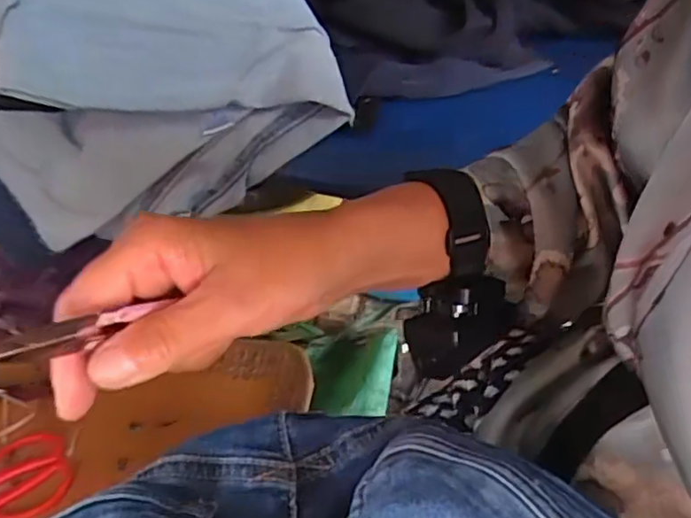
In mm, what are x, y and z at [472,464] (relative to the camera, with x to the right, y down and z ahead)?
(46, 73, 216)

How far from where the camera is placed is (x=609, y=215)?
1.165 ft

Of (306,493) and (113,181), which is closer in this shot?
(306,493)

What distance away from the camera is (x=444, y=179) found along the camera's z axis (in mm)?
325

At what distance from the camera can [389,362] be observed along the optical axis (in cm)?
77.2

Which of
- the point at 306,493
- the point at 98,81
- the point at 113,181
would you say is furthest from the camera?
the point at 113,181

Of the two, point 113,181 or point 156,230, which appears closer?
point 156,230

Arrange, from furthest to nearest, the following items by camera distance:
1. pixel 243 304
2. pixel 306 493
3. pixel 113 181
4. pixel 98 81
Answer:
pixel 113 181
pixel 98 81
pixel 306 493
pixel 243 304

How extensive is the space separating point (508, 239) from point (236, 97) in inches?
10.22

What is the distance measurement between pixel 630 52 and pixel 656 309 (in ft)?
0.42

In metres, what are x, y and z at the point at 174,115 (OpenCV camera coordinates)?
(-0.127, -0.108, 0.487)

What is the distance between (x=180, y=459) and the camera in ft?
0.93

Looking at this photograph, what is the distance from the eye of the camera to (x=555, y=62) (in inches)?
23.96

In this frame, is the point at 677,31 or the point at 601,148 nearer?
the point at 677,31

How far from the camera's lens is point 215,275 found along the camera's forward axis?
247 mm

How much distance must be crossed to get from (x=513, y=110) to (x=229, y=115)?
26.5 centimetres

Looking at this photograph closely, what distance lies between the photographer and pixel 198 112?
486 mm

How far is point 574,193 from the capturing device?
33.0 cm

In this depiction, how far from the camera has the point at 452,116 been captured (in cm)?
55.4

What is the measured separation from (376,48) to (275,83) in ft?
0.43

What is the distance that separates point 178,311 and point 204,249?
1.02 inches

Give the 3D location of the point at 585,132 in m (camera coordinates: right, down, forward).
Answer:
(0.129, -0.067, 0.323)

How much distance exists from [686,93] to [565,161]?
78mm
